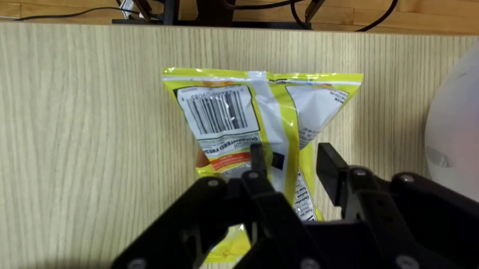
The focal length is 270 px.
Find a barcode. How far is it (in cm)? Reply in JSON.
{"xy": [217, 109], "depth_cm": 15.6}
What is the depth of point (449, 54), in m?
0.237
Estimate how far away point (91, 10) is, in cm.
84.3
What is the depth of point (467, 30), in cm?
107.0
